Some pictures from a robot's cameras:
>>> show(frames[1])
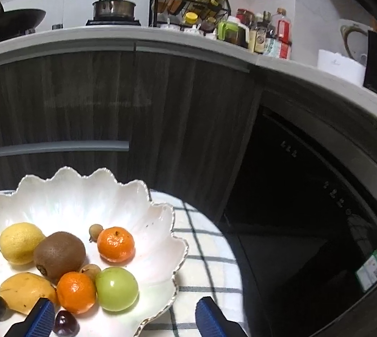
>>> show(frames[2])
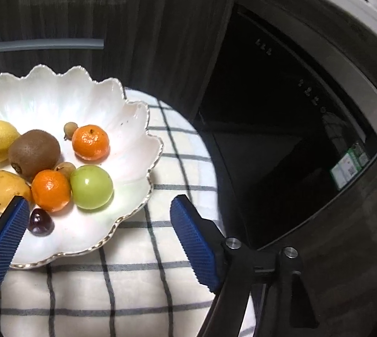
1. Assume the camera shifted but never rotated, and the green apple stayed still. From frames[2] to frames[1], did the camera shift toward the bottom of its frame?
No.
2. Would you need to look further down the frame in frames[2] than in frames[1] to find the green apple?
No.
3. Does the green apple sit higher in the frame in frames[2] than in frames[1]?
Yes.
